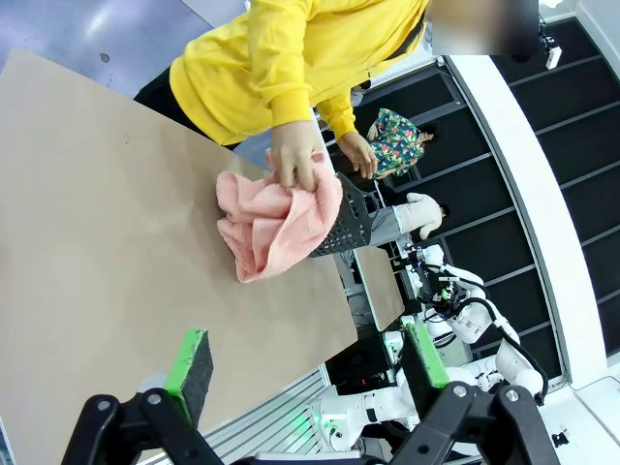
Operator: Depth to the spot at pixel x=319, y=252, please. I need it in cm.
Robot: From the lens, the spot at pixel x=319, y=252 is about 106.5 cm away.
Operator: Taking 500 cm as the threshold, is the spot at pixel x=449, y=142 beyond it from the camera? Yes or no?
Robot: No.
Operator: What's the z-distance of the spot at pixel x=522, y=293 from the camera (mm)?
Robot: The distance between the lens and the spot at pixel x=522, y=293 is 3674 mm.
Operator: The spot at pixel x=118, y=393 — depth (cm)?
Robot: The spot at pixel x=118, y=393 sits 36.4 cm from the camera.
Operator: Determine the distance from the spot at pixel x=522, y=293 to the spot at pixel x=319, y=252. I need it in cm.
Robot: Taking depth into account, the spot at pixel x=522, y=293 and the spot at pixel x=319, y=252 are 369.4 cm apart.
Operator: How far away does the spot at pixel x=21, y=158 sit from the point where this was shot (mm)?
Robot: In camera coordinates, the spot at pixel x=21, y=158 has a depth of 328 mm.
